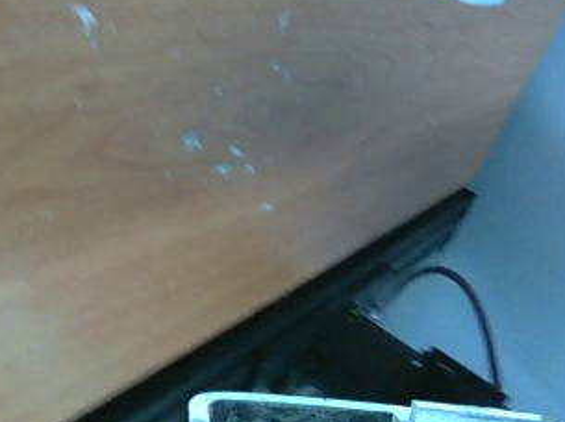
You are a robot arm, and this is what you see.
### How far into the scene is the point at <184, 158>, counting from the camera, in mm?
253mm

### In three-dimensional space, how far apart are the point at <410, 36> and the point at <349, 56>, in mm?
62mm

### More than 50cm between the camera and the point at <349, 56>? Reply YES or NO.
NO

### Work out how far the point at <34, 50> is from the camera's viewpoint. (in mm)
169mm

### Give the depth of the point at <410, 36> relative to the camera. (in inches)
14.8in

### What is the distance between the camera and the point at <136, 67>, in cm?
20.4cm

